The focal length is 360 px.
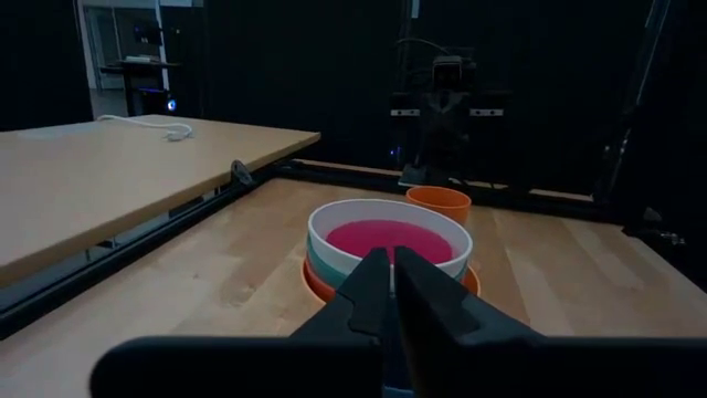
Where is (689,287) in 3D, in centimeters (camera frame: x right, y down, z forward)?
(44.4, 11.4, 47.1)

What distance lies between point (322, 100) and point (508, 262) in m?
0.981

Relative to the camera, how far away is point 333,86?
1.282 m

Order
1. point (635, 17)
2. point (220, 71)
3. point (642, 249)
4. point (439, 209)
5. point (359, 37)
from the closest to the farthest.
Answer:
point (439, 209) < point (642, 249) < point (635, 17) < point (359, 37) < point (220, 71)

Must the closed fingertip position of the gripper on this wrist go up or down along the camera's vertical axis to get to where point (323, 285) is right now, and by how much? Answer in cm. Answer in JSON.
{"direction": "down", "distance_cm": 4.8}

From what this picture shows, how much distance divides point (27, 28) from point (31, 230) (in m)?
2.071

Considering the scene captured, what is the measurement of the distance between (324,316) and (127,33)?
4.457 meters

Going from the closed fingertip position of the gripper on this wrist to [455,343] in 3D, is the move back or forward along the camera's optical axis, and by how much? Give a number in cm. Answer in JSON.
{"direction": "back", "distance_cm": 5.2}

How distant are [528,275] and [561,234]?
0.621 ft

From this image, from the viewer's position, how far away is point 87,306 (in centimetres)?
35.3

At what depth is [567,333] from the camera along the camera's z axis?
1.209 ft

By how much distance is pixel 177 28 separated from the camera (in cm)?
321.1

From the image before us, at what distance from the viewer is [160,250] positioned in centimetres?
46.9

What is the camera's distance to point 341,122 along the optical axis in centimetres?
129.9

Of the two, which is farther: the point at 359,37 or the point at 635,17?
the point at 359,37

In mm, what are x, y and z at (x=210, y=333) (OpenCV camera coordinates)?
(-136, 122, 332)

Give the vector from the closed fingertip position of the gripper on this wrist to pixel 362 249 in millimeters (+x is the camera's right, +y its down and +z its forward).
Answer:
(-3, 30, 268)

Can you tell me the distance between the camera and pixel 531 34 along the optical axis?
3.430 feet

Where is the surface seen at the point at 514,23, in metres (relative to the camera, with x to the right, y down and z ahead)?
(0.469, -0.530, 1.053)

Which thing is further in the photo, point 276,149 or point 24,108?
point 24,108

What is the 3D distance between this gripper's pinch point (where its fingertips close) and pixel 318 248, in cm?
18.5

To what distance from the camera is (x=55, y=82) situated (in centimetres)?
196.2

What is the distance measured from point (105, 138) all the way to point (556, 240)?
3.649 ft

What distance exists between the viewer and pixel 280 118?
1366 millimetres

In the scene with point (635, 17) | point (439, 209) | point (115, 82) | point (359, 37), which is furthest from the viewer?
point (115, 82)

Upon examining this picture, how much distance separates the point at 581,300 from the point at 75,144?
110.4 cm
